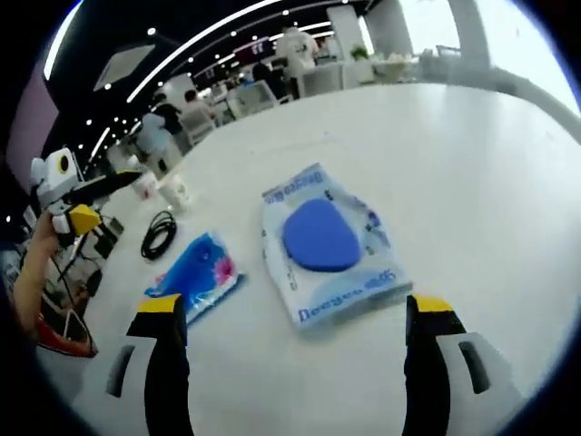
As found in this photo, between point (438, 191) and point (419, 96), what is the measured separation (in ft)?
1.83

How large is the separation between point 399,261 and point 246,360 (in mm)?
175

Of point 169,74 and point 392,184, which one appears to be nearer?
point 392,184

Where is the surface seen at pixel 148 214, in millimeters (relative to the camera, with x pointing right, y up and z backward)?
(-457, -2, -477)

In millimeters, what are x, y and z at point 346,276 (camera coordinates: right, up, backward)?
(48, -57, -166)

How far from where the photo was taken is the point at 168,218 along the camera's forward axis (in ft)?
1.22

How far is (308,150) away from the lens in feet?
1.27

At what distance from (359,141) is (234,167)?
11.76 inches

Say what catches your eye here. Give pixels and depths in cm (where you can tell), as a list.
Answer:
- dark-blue oval lid [325, 243]: 19.4 cm
- round tabletop [472, 163]
- black coiled cable [158, 235]
- white paper cup [175, 192]: 36.2 cm

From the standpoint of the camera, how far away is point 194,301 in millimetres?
195

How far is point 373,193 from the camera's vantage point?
0.785 feet

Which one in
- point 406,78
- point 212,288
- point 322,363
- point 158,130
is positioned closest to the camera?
point 322,363

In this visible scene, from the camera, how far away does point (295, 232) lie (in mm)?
218

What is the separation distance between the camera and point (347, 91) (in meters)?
0.75

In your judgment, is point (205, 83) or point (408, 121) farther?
point (205, 83)

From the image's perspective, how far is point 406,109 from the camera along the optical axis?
0.42 meters

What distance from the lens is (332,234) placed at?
0.20m

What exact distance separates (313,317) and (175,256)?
0.872 feet
